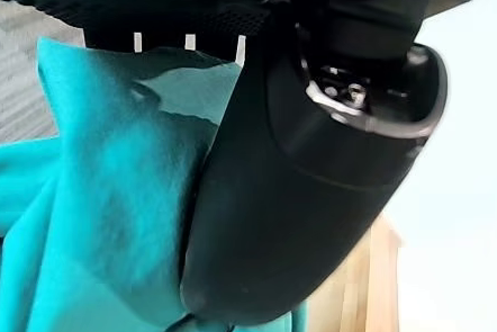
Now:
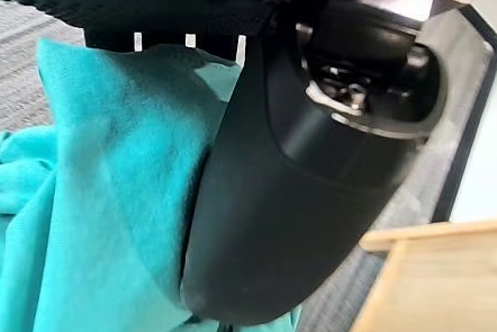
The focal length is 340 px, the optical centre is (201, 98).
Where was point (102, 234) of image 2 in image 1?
moved
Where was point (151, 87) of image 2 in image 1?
moved
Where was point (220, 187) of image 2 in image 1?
on the gripper
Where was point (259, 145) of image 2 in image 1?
on the gripper
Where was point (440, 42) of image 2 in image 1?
hidden
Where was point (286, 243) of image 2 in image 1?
on the gripper
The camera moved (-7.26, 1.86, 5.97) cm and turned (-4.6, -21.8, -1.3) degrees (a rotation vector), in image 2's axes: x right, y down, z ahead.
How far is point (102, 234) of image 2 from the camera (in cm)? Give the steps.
In image 1: it moved, so can't triangulate
Depth ≈ 7.8 cm
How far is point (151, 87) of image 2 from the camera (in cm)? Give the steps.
In image 1: it moved, so can't triangulate
Depth ≈ 8.6 cm
